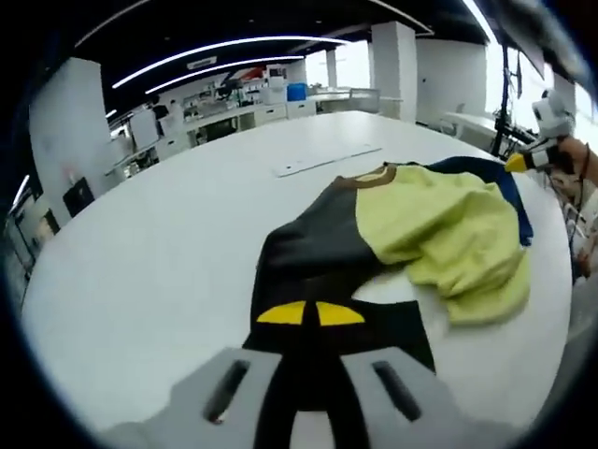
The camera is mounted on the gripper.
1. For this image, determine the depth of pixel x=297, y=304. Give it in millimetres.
Somewhere near 110 millimeters.
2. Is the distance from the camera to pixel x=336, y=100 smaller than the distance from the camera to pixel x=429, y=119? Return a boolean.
true
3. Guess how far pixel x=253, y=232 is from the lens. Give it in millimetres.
About 260 millimeters.
